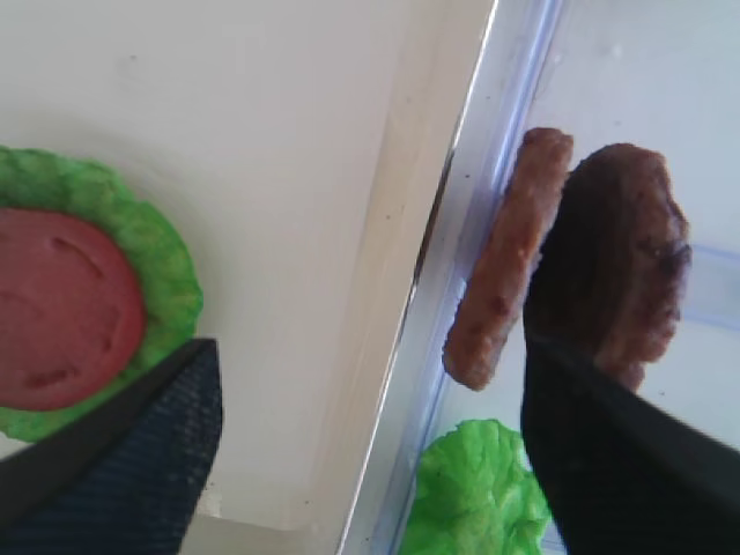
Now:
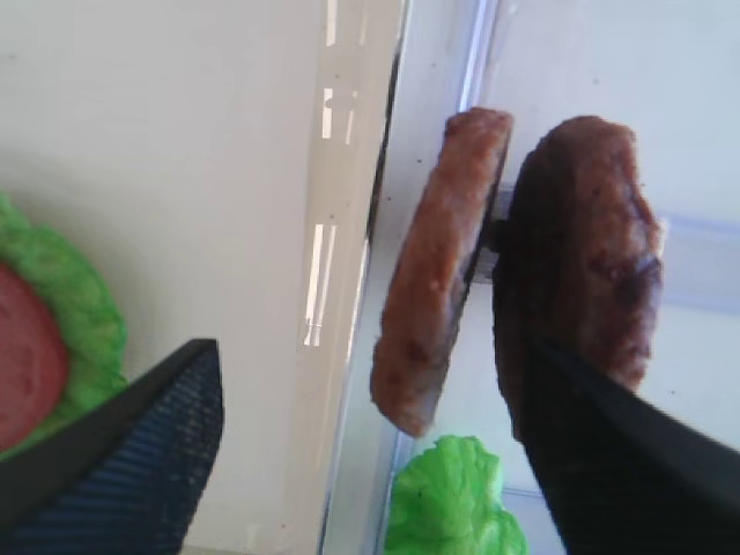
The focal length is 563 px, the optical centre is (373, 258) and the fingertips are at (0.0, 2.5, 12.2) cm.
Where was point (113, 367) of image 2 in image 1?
[188, 332]
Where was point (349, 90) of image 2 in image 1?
[418, 110]
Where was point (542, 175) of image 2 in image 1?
[585, 188]
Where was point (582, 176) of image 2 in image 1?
[627, 183]
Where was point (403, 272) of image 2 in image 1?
[494, 242]
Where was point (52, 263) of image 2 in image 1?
[148, 234]
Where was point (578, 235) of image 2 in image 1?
[623, 228]
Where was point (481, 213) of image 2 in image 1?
[558, 201]
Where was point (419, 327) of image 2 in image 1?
[504, 285]
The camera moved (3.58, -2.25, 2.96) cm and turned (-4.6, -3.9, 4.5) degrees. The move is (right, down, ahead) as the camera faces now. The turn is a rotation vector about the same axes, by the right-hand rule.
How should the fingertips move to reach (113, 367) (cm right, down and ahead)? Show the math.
Match in image 1: (188, 332)
Lens distortion: small
Corrected for the turn = (188, 332) rotated by (4.6, 3.9, -4.5) degrees = (235, 298)
Shift in x = 235 - 113 = 122 px
Pixels from centre = 235 - 373 = -138 px
Depth = (focal length × move right - pixels from centre × move ahead) / shift = (563 × 3.58 - (-138) × 2.96) / 122 = (2015.54 - (-408.48)) / 122 = 2424.02 / 122 = 19.9 cm
Right of the camera = (x - centre x) × depth / focal length = (113 - 373) × 19.9 / 563 = -9.2 cm
Down from the camera = (y - centre y) × depth / focal length = (367 - 258) × 19.9 / 563 = 3.9 cm
From the fingertips = (right, down, depth) - fingertips = (-9.2, 3.9, 19.9) - (0.0, 2.5, 12.2) = (-9.2, 1.4, 7.7) cm
Is that point where the fingertips would close? no
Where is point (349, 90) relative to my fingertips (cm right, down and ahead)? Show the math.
Match in image 1: (418, 110)
Lens distortion: small
Corrected for the turn = (418, 110) rotated by (4.6, 3.9, -4.5) degrees = (444, 55)
Shift in x = 444 - 349 = 95 px
Pixels from centre = 444 - 373 = 71 px
Depth = (focal length × move right - pixels from centre × move ahead) / shift = (563 × 3.58 - 71 × 2.96) / 95 = (2015.54 - 210.16) / 95 = 1805.38 / 95 = 19.0 cm
Right of the camera = (x - centre x) × depth / focal length = (349 - 373) × 19.0 / 563 = -0.8 cm
Down from the camera = (y - centre y) × depth / focal length = (90 - 258) × 19.0 / 563 = -5.7 cm
From the fingertips = (right, down, depth) - fingertips = (-0.8, -5.7, 19.0) - (0.0, 2.5, 12.2) = (-0.8, -8.2, 6.8) cm
Is that point where the fingertips would close? no
